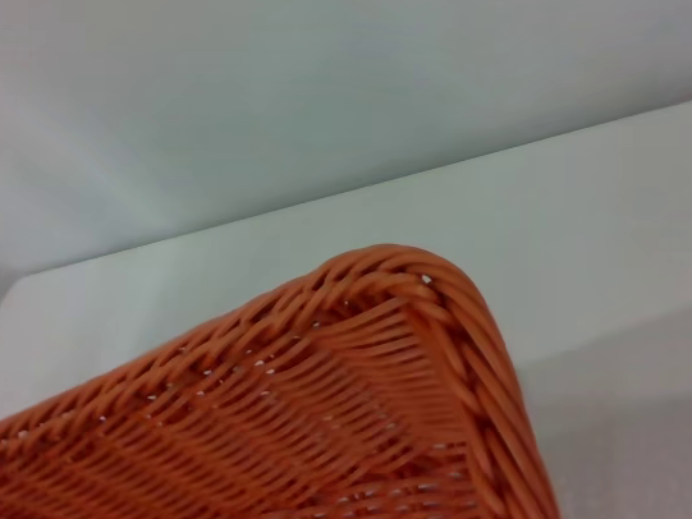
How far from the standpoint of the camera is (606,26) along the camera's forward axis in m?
0.399

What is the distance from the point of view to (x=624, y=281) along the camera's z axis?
0.366 m

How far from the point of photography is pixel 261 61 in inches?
17.99

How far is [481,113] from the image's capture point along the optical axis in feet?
1.537

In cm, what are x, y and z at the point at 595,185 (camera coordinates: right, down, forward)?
(13.2, -3.9, 41.2)

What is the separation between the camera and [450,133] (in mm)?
488

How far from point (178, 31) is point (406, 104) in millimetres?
140

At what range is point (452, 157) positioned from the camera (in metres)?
0.509

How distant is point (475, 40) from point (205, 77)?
0.547 ft

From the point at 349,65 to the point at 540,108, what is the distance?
0.115 metres

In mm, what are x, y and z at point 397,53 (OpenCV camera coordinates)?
(29, -116, 434)

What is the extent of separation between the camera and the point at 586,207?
406 mm

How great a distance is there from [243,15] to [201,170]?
0.533 feet

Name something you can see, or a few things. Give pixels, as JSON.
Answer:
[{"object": "orange basket", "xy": [409, 363]}]

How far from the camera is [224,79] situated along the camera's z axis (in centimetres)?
47.5
